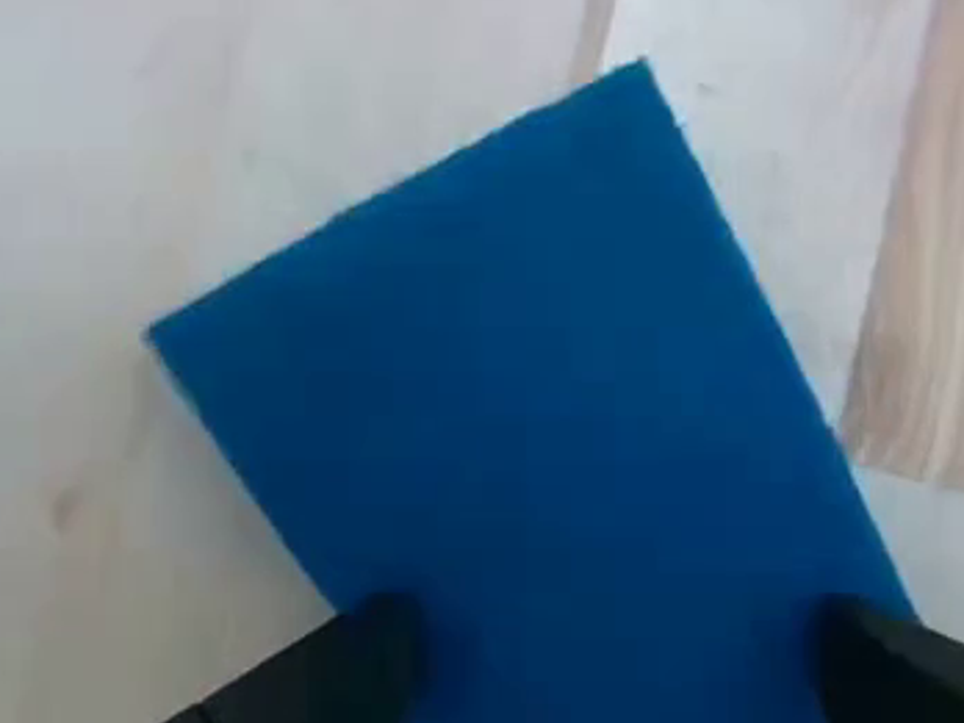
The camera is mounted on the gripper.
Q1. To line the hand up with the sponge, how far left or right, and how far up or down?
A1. 0.007 m left; 0.016 m up

